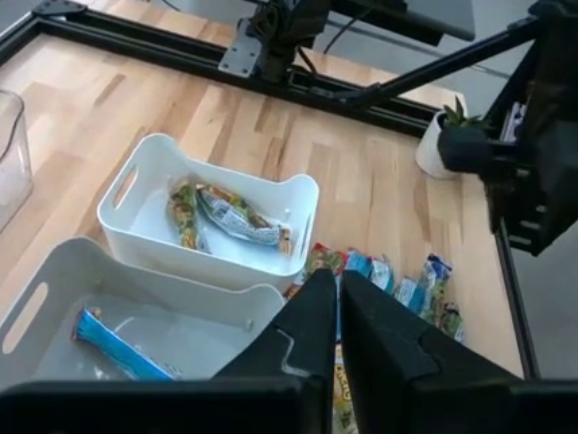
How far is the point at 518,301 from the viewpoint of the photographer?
0.528 meters

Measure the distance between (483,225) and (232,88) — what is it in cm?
42.4

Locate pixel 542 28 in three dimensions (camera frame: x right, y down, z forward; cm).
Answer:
(22.7, -16.8, 38.0)

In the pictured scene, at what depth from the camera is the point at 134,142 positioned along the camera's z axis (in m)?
0.564

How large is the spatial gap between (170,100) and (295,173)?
0.216 m

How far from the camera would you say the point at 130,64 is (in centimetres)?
66.5

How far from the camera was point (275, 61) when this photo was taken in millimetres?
659

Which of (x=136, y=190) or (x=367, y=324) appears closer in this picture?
(x=367, y=324)

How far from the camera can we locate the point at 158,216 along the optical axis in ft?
1.598

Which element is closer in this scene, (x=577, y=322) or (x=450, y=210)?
(x=450, y=210)

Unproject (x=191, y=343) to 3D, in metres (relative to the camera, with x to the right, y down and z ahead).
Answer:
(-0.088, 0.115, 0.401)

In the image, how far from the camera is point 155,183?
0.496 m

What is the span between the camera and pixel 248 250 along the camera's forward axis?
484 mm

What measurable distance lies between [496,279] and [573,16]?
1.065ft

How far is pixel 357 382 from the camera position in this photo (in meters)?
0.085

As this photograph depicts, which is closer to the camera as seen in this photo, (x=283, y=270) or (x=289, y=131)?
(x=283, y=270)

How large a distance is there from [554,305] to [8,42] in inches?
72.41

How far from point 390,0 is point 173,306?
73.8 cm

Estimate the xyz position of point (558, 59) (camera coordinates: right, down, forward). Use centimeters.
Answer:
(21.2, -12.3, 33.4)

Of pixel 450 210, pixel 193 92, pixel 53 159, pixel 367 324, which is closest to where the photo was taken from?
pixel 367 324

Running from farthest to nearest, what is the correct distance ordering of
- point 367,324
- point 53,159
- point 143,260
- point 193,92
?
point 193,92 → point 53,159 → point 143,260 → point 367,324

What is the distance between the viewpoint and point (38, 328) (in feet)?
1.146

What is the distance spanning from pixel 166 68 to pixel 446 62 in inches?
16.52
